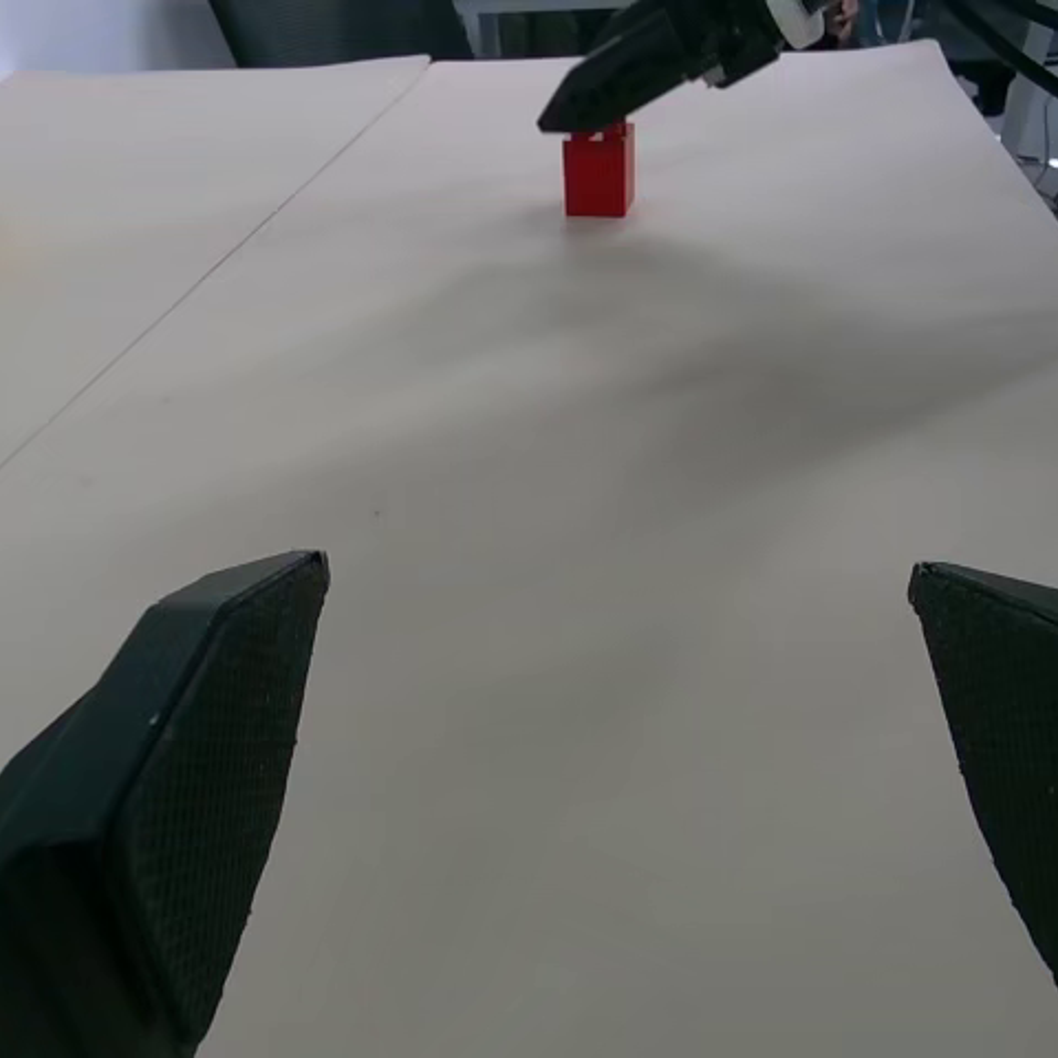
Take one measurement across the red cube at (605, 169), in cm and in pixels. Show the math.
True size ≈ 3.5 cm
Opposite edges: (565, 169), (633, 169)
Apparent size = 633 - 565 = 68 px
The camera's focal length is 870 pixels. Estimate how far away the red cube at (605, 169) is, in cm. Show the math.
Depth = focal length · true size / apparent size = 870 · 3.5 / 68 = 44.8 cm
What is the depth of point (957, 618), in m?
0.09
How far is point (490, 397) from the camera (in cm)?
31.8
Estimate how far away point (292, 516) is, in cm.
27.3
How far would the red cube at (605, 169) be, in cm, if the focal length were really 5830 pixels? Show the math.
Depth = focal length · true size / apparent size = 5830 · 3.5 / 68 = 300.1 cm
